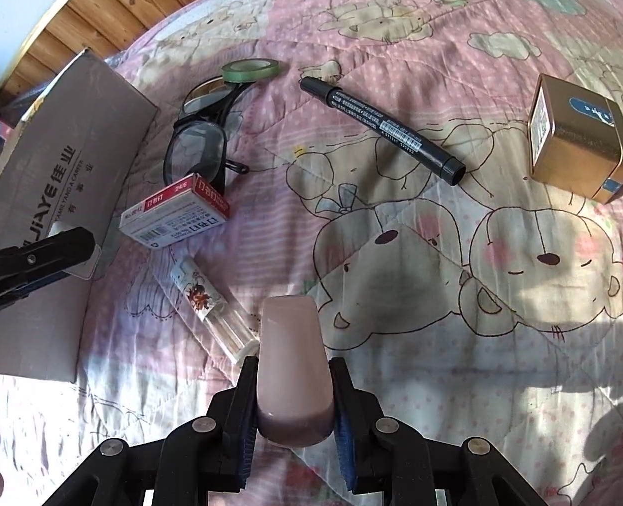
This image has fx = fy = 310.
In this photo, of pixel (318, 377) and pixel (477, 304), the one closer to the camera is pixel (318, 377).
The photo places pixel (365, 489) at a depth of 6.0 centimetres.
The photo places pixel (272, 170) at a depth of 19.5 centimetres.
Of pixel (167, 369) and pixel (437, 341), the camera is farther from pixel (167, 369).
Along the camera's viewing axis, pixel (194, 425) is 7.0 centimetres out.
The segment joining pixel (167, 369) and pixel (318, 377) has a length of 13.1 centimetres.
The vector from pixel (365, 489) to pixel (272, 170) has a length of 18.1 centimetres.
